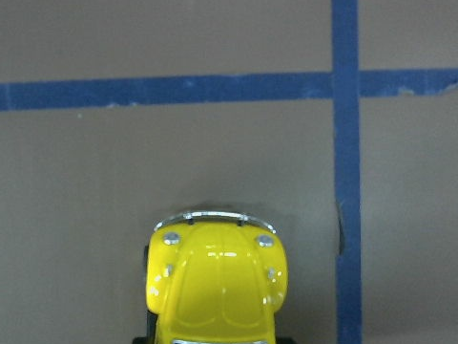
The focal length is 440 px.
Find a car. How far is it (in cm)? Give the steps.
Location: (217, 266)
Opposite edges: (156, 321), (274, 321)
Size in the image = 274 − 156 = 118 px
Real size ≈ 3.5 cm
Distance from the camera = focal length × real size ÷ size in the image = 440 × 3.5 ÷ 118 = 13.1 cm
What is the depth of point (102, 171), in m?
0.161
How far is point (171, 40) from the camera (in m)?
0.158
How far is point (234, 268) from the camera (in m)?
0.133
